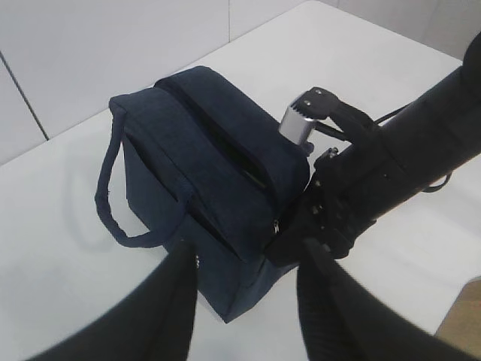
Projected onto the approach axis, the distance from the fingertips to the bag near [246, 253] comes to 0.156 m.
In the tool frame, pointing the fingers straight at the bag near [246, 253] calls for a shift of 0.001 m right and 0.096 m down.
